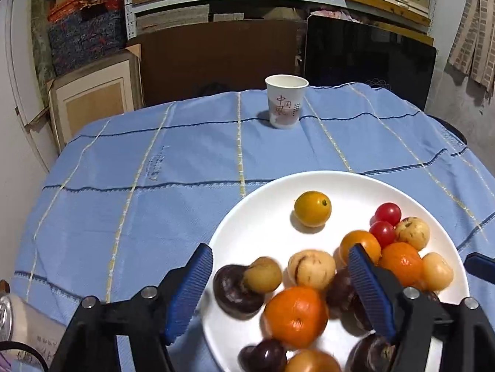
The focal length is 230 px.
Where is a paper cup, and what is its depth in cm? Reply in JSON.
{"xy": [286, 101], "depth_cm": 35.2}
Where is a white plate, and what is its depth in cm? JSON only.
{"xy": [254, 212], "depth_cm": 21.9}
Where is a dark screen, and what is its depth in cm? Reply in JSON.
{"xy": [368, 58], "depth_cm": 107.9}
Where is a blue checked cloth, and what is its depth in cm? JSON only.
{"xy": [136, 176], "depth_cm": 28.7}
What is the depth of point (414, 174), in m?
0.329
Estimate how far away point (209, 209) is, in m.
0.256
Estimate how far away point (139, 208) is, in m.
0.247
